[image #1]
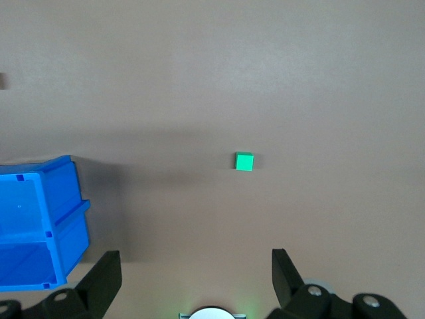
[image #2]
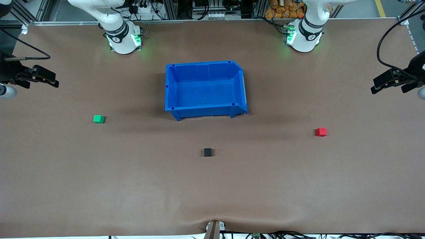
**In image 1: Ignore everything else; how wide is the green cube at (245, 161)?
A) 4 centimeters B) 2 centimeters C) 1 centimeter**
A) 4 centimeters

